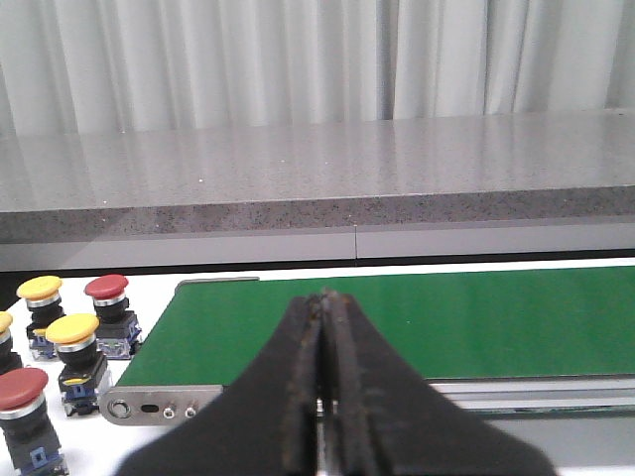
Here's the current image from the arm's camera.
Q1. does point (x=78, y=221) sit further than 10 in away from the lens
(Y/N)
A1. Y.

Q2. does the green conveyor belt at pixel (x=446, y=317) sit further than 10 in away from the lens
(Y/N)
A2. Y.

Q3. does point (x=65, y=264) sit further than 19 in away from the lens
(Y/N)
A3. Y.

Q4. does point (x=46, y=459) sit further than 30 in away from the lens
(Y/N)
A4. N.

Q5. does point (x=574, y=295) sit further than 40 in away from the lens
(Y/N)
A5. N.

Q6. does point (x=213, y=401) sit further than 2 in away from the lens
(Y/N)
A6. Y.

